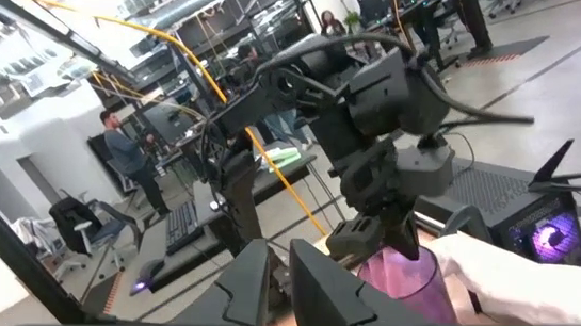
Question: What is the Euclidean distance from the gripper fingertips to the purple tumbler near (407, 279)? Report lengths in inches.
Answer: I'd put it at 15.2 inches.

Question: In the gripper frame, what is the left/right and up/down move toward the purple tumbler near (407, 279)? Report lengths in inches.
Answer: Move the gripper 7.4 inches right and 7.8 inches down.

